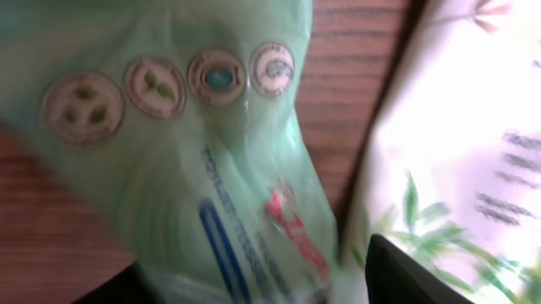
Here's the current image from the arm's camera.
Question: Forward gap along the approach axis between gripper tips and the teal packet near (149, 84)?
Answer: About 1.3 cm

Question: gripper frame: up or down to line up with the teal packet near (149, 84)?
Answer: Up

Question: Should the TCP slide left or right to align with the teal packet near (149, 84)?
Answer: Left

